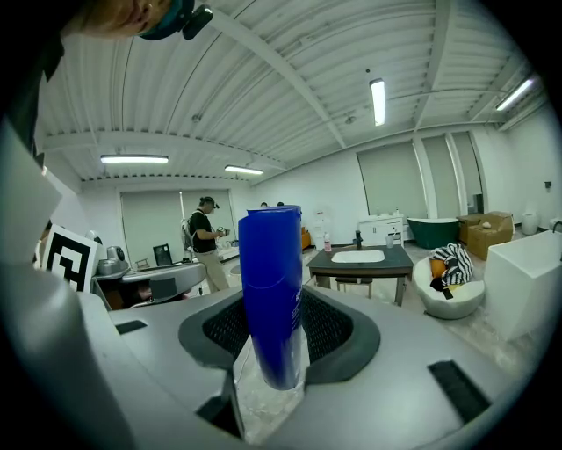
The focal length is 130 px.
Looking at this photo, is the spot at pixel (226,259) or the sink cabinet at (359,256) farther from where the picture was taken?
The spot at pixel (226,259).
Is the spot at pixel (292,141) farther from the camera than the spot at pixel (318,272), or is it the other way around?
The spot at pixel (292,141).
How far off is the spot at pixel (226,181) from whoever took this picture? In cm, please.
437 cm.
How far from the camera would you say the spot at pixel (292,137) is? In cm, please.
253 cm.
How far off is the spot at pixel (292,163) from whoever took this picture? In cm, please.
380 cm.
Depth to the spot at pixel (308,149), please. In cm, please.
322 cm.
